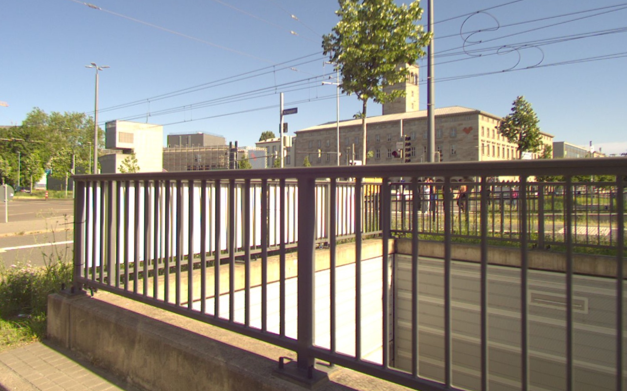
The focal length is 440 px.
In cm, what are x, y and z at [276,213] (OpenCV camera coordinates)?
(-48, 22, 569)

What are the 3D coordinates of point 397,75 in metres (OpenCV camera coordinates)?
(1.83, -2.56, 9.73)

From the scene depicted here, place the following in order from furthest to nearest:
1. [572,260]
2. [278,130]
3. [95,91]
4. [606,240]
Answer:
[95,91], [278,130], [606,240], [572,260]

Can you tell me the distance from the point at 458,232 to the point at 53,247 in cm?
855

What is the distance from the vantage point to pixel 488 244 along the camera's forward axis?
7223 millimetres

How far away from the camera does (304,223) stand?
20.2 ft

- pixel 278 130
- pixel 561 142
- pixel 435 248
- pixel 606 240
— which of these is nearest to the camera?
pixel 561 142

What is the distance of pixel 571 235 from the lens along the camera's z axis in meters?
7.44

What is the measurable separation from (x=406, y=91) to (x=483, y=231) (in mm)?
3261

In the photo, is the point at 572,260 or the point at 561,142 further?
the point at 572,260

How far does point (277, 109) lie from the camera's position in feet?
51.0

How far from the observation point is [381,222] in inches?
313

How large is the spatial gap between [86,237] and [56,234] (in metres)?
1.13

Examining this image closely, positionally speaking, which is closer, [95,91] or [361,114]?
[361,114]

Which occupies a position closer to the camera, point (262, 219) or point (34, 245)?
point (262, 219)

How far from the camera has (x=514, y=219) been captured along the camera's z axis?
1832 centimetres

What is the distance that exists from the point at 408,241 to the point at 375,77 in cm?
387

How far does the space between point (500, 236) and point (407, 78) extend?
3.82 m

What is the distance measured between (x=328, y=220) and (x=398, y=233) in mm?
2034

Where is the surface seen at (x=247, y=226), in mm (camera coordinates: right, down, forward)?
(-791, 355, 5239)

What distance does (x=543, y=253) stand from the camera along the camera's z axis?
263 inches

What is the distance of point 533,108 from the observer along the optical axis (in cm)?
2225

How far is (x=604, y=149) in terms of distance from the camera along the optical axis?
1.46 m
